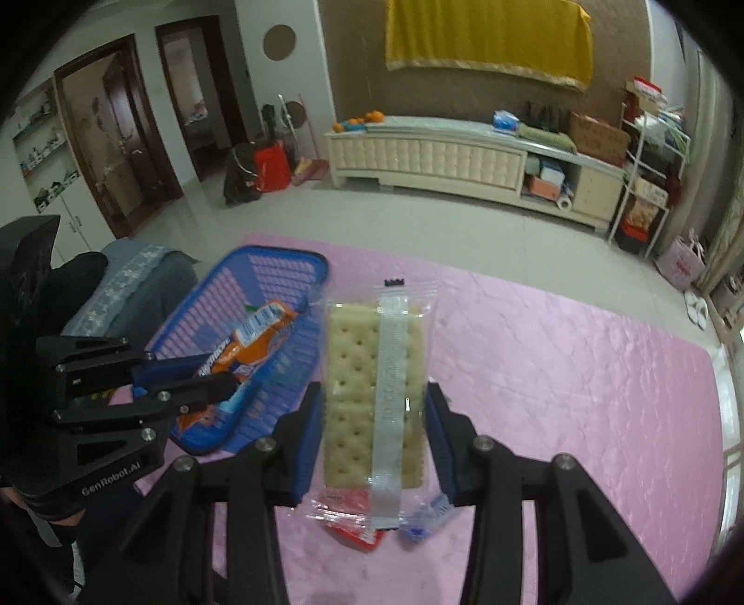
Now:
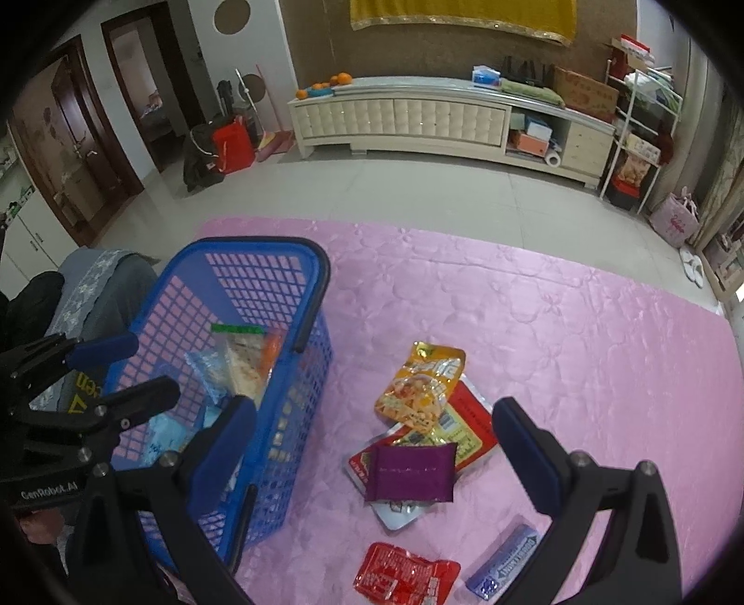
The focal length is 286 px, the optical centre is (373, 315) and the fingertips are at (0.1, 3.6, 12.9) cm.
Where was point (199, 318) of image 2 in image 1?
[236, 303]
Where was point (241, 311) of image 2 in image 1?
[268, 301]
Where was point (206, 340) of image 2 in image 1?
[239, 318]
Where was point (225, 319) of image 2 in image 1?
[255, 307]
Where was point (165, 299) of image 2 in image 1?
[211, 288]
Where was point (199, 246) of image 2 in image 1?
[245, 250]
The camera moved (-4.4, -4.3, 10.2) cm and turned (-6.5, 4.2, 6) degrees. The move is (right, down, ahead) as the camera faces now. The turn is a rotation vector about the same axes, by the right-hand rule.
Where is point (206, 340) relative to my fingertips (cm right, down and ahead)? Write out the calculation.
In image 1: (239, 318)
Lens distortion: significant, but it mostly cancels in the depth
Corrected for the turn = (239, 318) rotated by (6.5, -4.2, -6) degrees = (211, 301)
Parallax in y = 301 - 340 = -39 px
Pixels from centre = 301 - 315 = -14 px
Depth = (focal length × move down - pixels from centre × move ahead) / parallax = (286 × (-4.3) - (-14) × 10.2) / (-39) = (-1229.8 - (-142.8)) / (-39) = -1087 / (-39) = 27.9 cm
Right of the camera ≈ -18.8 cm
Down from the camera ≈ 2.8 cm
Offset = (right, down, depth) - fingertips = (-18.8, 2.8, 27.9) - (0.1, 3.6, 12.9) = (-18.9, -0.8, 15.0) cm
Is that point where the fingertips would close? no
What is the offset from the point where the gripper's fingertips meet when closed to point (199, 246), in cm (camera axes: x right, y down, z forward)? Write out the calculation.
In image 1: (245, 250)
Lens distortion: too large to triangulate
Depth ≈ 23.2 cm
Right of the camera ≈ -16.8 cm
Down from the camera ≈ -6.6 cm
Offset = (right, down, depth) - fingertips = (-16.8, -6.6, 23.2) - (0.1, 3.6, 12.9) = (-16.9, -10.2, 10.3) cm
Is that point where the fingertips would close? no
